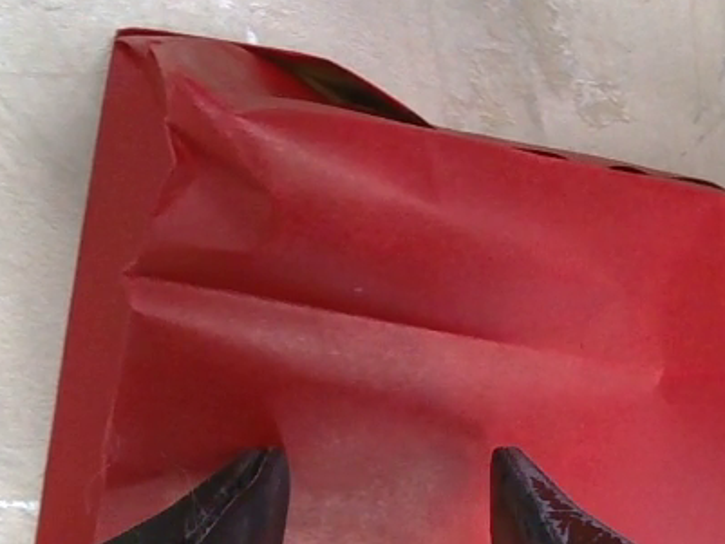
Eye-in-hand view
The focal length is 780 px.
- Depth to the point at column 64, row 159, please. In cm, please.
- Approximately 19.5 cm.
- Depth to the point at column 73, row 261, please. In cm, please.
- Approximately 20.0 cm.
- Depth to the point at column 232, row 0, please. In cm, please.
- Approximately 20.4 cm.
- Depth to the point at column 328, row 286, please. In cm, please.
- Approximately 15.0 cm.
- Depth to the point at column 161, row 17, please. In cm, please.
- Approximately 19.8 cm.
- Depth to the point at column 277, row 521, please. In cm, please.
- Approximately 13.4 cm.
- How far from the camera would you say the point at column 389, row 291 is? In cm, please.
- Approximately 15.5 cm.
